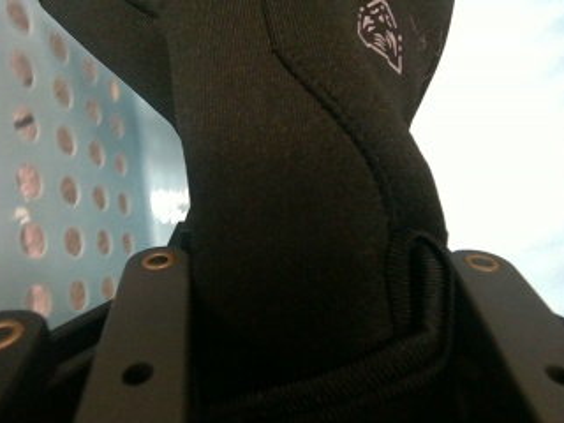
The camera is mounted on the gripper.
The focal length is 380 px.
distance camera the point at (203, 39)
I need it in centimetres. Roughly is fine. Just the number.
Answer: 8
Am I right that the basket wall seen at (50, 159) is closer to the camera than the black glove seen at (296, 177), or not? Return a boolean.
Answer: false
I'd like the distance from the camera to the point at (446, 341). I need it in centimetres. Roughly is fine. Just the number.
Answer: 7
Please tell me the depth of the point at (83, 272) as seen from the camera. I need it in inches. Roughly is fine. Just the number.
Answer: 4
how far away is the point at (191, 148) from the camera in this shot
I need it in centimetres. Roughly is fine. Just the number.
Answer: 8
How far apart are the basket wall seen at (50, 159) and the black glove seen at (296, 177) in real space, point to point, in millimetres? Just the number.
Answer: 75
